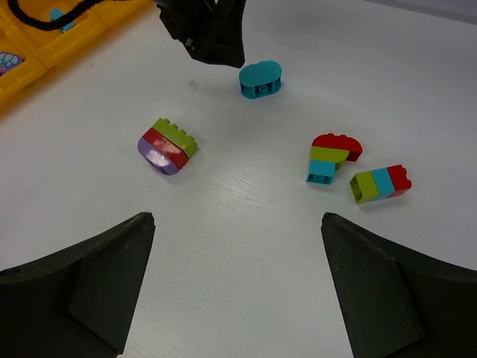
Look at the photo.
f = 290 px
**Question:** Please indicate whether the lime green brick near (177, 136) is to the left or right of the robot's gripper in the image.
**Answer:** left

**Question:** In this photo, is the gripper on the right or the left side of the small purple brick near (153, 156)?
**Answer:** right

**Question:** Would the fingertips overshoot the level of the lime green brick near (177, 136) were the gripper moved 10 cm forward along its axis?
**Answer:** no

